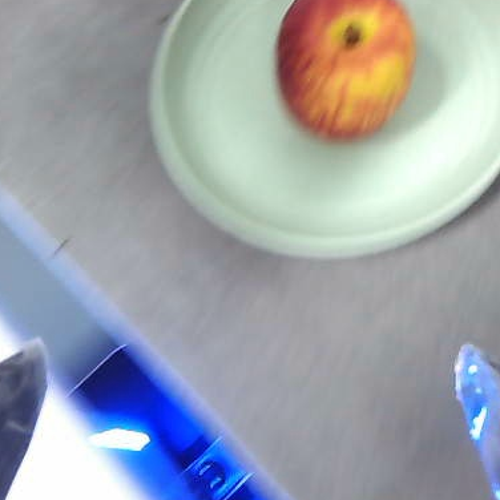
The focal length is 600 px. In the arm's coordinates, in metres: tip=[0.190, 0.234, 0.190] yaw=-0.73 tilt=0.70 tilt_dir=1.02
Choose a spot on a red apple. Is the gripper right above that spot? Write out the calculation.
Red apple: pixel (345, 57)
Spot straight below the gripper: (305, 408)
Offset right in the picture ≈ 0.025 m
Offset up in the picture ≈ 0.150 m
Picture right, in the arm's axes = (cos(yaw), sin(yaw)) = (cos(-0.73), sin(-0.73)) = (0.745, -0.667)
Picture up, in the arm's axes = (-sin(yaw), cos(yaw)) = (0.667, 0.745)
Move = offset right · picture right + offset up · picture up = 0.025 · (0.745, -0.667) + 0.150 · (0.667, 0.745) = (0.119, 0.095) m
Goal = tip + move = (0.190, 0.234) + (0.119, 0.095) = (0.309, 0.329) m
Distance to move = √(0.119² + 0.095²) = 0.152 m
Lined up (within 0.02 m)? 0.152 ≥ 0.02, so no
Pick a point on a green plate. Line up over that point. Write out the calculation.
Green plate: pixel (218, 157)
Spot straight below the gripper: (305, 408)
Offset right in the picture ≈ -0.048 m
Offset up in the picture ≈ 0.141 m
Picture right, in the arm's axes = (cos(yaw), sin(yaw)) = (cos(-0.73), sin(-0.73)) = (0.745, -0.667)
Picture up, in the arm's axes = (-sin(yaw), cos(yaw)) = (0.667, 0.745)
Move = offset right · picture right + offset up · picture up = -0.048 · (0.745, -0.667) + 0.141 · (0.667, 0.745) = (0.058, 0.137) m
Goal = tip + move = (0.190, 0.234) + (0.058, 0.137) = (0.248, 0.371) m
Distance to move = √(0.058² + 0.137²) = 0.149 m
Already lined up (within 0.02 m)? 0.149 ≥ 0.02, so no
